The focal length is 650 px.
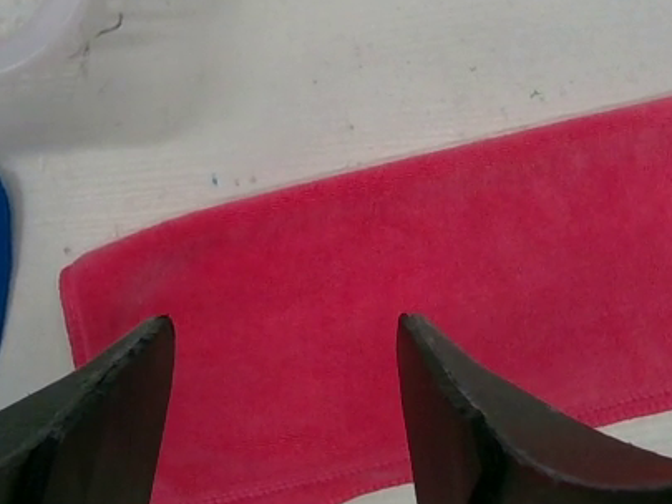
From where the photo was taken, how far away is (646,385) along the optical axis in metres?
0.30

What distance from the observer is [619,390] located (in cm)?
30.4

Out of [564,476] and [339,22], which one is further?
[339,22]

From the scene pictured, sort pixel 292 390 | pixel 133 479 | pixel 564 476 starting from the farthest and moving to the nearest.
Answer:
pixel 292 390 > pixel 133 479 > pixel 564 476

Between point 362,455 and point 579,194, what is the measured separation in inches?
6.20

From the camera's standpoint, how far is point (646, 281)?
303 mm

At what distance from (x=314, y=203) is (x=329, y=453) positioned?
0.380ft

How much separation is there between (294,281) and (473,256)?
0.08m

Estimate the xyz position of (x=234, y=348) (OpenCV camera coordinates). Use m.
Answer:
(-0.047, 0.045, 0.304)

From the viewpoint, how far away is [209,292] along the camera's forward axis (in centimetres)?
30.4

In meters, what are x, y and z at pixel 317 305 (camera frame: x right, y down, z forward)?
(-0.009, 0.025, 0.303)

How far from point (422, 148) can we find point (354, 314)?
8.5 cm

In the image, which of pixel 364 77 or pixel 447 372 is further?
pixel 364 77

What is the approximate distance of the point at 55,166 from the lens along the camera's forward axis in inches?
11.98

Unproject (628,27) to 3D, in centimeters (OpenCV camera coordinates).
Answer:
(14.2, -10.9, 30.9)

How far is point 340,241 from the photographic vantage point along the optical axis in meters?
0.30

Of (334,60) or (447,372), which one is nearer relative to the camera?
(447,372)

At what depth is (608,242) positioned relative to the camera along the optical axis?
30.3 cm

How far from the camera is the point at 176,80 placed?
12.01 inches

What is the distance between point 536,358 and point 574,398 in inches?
1.00

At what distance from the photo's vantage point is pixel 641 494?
1.72 inches

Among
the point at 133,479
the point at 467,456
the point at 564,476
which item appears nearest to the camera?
the point at 564,476

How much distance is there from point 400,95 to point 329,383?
0.14 metres
